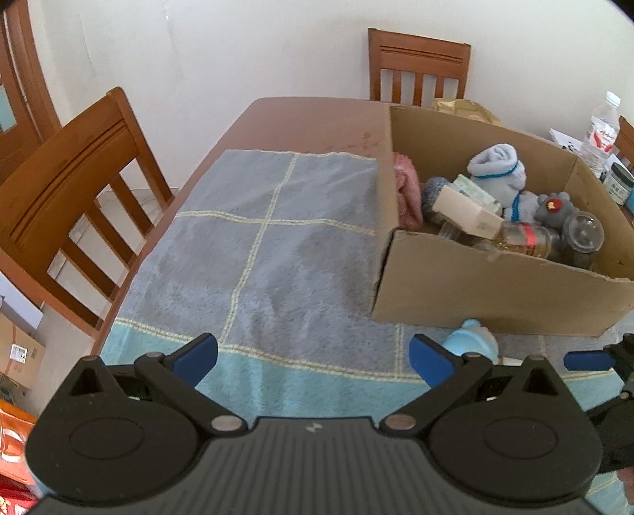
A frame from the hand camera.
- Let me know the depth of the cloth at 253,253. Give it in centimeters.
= 28.6
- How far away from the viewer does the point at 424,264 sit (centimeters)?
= 17.1
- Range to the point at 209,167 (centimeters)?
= 39.6
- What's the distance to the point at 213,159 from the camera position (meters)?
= 0.410
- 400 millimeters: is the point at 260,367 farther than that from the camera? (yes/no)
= No
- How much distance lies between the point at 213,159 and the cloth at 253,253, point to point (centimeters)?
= 21.6
